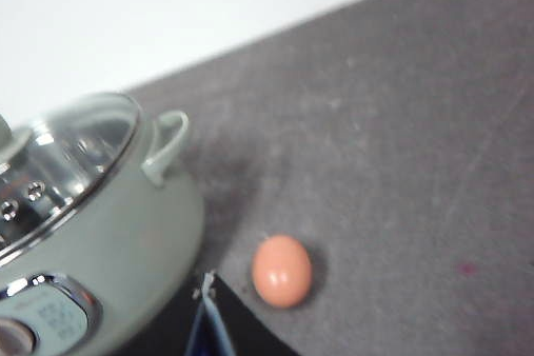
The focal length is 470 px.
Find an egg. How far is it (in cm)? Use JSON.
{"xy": [282, 265], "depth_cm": 33.8}
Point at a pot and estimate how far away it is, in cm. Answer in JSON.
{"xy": [57, 238], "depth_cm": 31.7}
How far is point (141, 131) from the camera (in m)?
0.379
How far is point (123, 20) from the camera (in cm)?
81.0
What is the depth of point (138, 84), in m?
0.883
